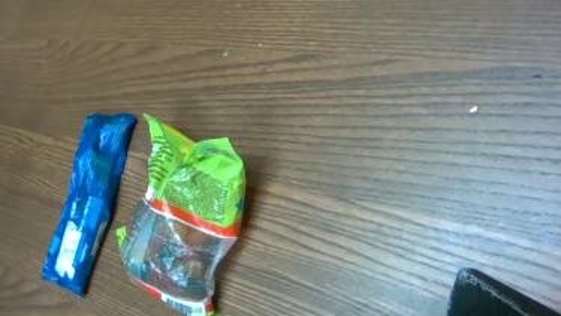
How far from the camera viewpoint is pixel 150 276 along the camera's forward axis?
0.408 metres

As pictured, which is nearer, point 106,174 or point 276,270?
point 276,270

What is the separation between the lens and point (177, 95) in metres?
0.490

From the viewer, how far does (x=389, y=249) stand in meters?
0.382

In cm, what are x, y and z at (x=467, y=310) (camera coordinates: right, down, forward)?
(3.3, 2.7, 9.6)

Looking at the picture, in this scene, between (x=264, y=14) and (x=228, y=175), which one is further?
(x=264, y=14)

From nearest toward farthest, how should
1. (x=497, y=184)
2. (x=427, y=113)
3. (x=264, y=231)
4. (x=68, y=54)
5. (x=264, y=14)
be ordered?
(x=497, y=184) < (x=427, y=113) < (x=264, y=231) < (x=264, y=14) < (x=68, y=54)

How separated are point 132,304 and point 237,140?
185mm

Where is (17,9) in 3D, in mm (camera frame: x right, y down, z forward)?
(-377, -211, 635)

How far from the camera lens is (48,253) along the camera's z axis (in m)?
0.478

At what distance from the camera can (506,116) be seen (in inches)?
14.61

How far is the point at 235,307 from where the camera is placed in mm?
418

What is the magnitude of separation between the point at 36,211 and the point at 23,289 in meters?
0.086

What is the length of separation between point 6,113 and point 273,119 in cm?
38.3

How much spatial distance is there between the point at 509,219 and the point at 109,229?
1.161 ft

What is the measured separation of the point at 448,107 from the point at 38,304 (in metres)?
0.448

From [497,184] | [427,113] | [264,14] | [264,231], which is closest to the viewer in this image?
[497,184]

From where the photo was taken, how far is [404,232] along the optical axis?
1.248ft

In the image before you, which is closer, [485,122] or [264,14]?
[485,122]

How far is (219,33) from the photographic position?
1.596ft

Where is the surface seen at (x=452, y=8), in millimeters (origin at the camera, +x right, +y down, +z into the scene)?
(136, -121, 402)

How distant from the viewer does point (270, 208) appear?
42.4 cm

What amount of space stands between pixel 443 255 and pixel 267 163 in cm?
15.6
